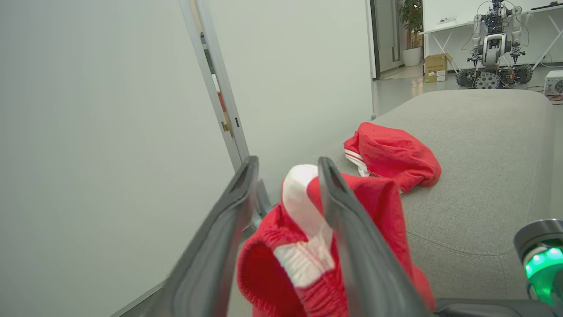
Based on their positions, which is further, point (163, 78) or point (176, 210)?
point (176, 210)

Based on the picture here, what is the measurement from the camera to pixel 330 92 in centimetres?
109.1

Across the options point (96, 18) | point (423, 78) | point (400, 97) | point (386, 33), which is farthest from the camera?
point (386, 33)

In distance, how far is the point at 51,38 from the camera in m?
0.455

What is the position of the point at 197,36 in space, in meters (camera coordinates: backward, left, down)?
(-0.665, 0.264, -0.361)

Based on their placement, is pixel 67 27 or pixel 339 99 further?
pixel 339 99

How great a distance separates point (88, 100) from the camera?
51.7 cm

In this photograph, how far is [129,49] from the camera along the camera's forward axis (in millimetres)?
557

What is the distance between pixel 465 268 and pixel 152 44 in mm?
841

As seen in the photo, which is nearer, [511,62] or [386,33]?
[511,62]

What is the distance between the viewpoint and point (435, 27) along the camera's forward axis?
122.63 inches

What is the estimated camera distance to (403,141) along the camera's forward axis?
18.63 inches

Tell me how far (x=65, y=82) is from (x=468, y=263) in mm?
872

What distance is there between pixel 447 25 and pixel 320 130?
3.351 m

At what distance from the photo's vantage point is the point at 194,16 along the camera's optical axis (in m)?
0.650

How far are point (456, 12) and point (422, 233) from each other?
3.912 meters

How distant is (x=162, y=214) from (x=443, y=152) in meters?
0.801

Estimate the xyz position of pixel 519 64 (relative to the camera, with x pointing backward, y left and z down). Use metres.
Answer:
(-2.101, -2.481, -0.910)

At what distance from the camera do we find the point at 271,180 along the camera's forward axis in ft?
3.039

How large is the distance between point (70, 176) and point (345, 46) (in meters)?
1.210

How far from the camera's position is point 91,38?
50.3cm

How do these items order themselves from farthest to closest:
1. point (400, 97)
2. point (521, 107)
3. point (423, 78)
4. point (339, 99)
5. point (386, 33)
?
1. point (386, 33)
2. point (423, 78)
3. point (400, 97)
4. point (339, 99)
5. point (521, 107)

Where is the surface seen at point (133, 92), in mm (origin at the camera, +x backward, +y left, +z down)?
(-578, 405, -164)
